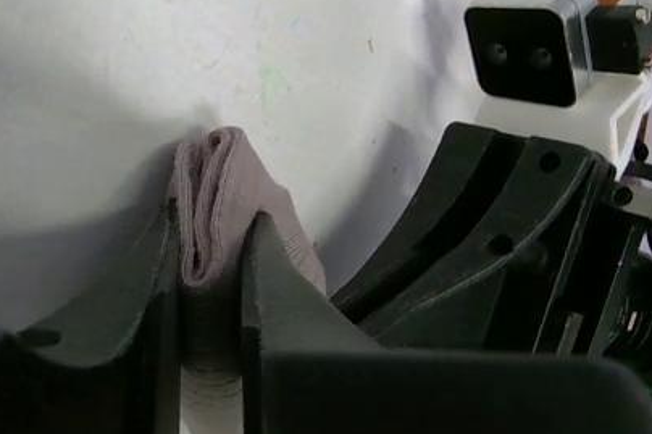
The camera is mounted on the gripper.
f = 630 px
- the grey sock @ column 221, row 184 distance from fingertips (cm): 1.2
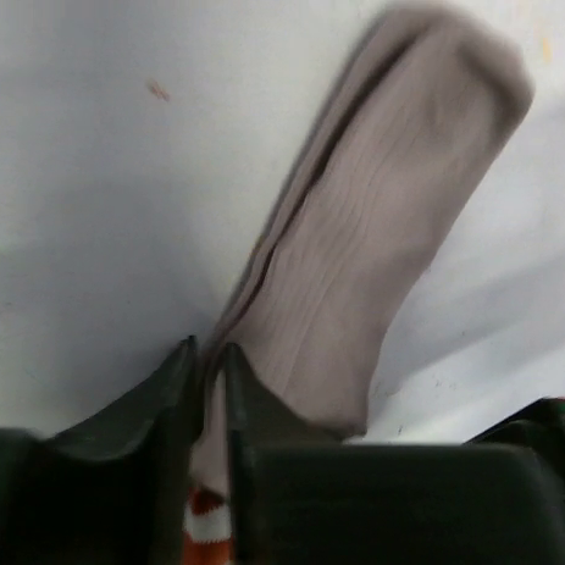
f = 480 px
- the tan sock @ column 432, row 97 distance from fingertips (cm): 11.2
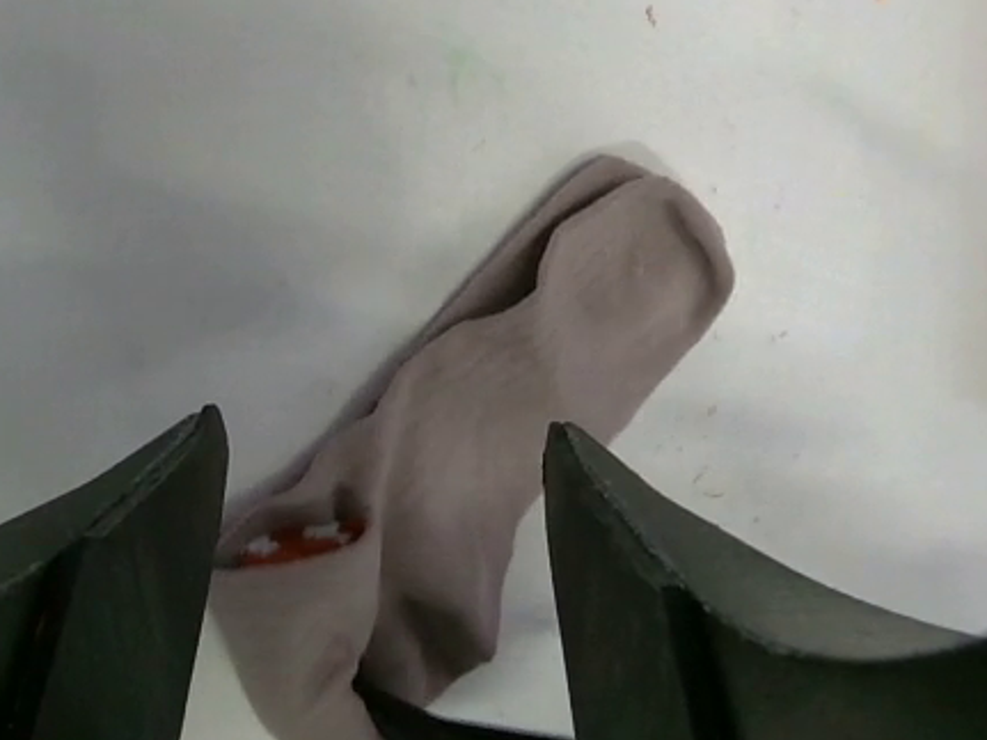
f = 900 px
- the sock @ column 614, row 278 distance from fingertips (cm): 13.5
